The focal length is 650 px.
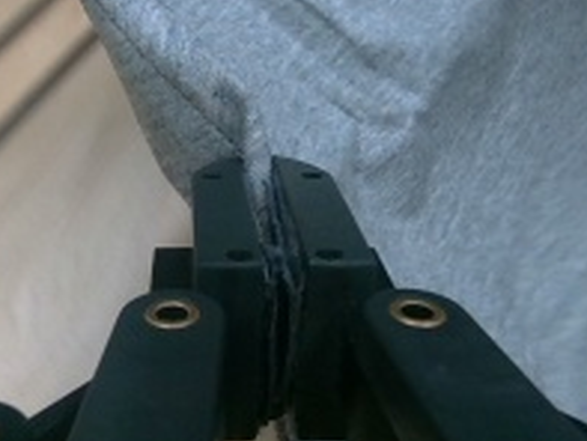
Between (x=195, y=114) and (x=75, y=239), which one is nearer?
(x=195, y=114)

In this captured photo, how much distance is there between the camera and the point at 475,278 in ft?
0.668

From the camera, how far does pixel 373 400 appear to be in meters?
0.079

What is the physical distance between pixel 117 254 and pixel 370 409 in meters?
0.152

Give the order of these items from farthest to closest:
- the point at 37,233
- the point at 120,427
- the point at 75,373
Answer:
the point at 37,233, the point at 75,373, the point at 120,427

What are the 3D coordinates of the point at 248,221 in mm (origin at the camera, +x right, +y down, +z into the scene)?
(-7, 0, 97)

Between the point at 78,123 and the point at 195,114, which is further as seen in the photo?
the point at 78,123

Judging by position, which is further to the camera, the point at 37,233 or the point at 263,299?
the point at 37,233

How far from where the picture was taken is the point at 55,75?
259 mm

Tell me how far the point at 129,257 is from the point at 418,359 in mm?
161

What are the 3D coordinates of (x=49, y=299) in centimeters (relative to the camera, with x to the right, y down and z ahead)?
(-7.9, 2.6, 20.2)

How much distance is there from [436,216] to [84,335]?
11.4cm

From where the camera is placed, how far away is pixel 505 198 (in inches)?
8.63

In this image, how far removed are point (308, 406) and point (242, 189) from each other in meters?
0.038

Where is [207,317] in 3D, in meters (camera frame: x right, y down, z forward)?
(-0.010, 0.011, 0.074)

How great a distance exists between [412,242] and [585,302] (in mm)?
66

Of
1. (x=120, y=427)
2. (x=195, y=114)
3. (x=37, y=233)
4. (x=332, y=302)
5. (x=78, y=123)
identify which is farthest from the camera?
(x=78, y=123)

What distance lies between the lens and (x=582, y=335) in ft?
0.696

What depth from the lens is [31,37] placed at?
27.1 centimetres

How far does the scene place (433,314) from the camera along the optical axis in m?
0.077

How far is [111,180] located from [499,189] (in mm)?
133

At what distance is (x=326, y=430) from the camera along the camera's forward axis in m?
0.094

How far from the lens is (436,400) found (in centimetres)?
6.3
